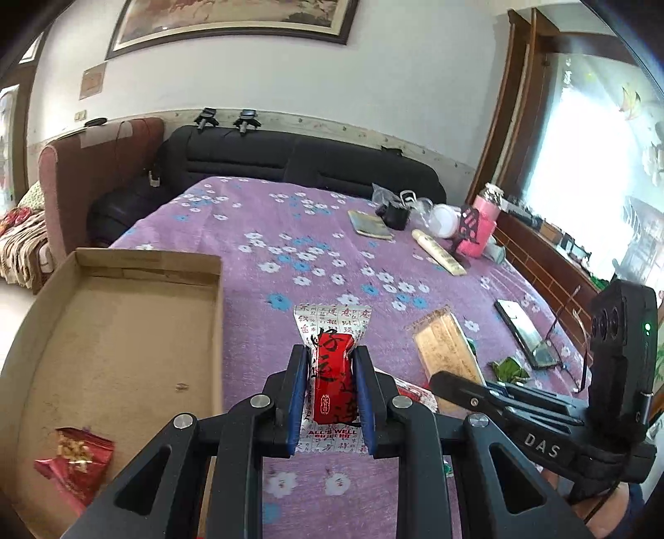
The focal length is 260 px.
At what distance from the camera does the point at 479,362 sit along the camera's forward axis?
272 mm

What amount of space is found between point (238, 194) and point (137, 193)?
974 mm

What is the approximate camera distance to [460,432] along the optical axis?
6.5 centimetres

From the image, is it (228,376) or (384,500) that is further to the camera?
(228,376)

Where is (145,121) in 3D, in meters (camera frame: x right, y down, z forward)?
(-1.137, -1.025, 1.023)

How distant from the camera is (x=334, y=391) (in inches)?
4.05

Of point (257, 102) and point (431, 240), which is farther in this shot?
point (257, 102)

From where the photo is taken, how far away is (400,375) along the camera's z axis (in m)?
0.238

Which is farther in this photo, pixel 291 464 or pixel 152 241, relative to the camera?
pixel 152 241

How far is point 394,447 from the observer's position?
64mm

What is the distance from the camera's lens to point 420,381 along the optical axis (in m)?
0.236

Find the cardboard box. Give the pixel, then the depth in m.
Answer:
(124, 331), 0.182 m

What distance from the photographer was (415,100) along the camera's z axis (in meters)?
1.346

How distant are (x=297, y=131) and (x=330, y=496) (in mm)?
1754

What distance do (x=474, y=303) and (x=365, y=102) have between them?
1585 mm

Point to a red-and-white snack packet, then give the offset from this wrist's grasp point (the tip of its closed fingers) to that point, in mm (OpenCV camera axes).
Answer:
(332,373), offset (2, 3, -25)

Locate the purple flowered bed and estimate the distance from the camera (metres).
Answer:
(290, 248), 0.382 metres

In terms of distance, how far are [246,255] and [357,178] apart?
126.7 centimetres

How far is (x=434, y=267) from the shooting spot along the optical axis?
1.488 ft

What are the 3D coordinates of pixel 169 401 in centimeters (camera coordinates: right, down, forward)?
(-12.2, 8.8, 15.4)
